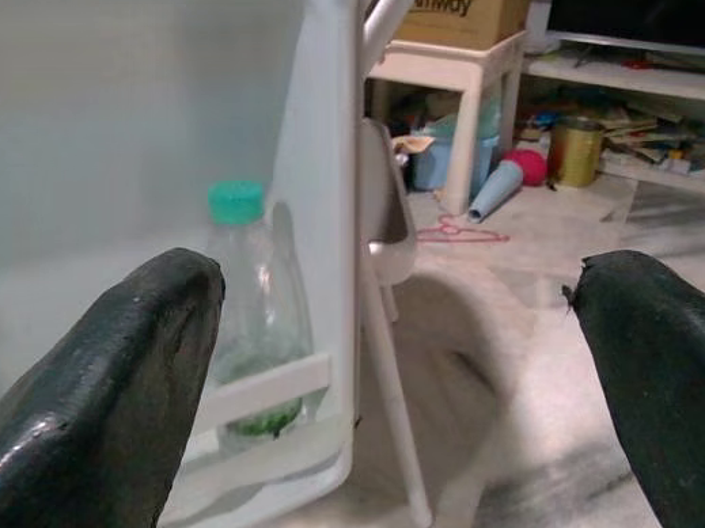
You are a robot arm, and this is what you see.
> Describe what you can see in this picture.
Two dark gripper fingers frame a white door with a clear, green-capped bottle in its rack, and behind it are white plastic furniture, a cardboard box and a cluttered shelf on a pale floor.
> Camera-wise, the bottle @ (251, 312) or point (179, 46), which is closer?
point (179, 46)
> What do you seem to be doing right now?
I seem to be either reaching for the bottle in the door rack or moving the door, though the picture doesn't settle which.
> Is point (328, 6) located more distant from the camera compared to point (485, 124)?
nope
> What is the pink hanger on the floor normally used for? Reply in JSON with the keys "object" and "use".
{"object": "pink hanger", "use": "hanging up clothes"}
> Out of point (264, 520) and point (431, 500), which one is the farther away?
point (431, 500)
> Which is nearer in depth, point (307, 116) or point (595, 277)?
point (595, 277)
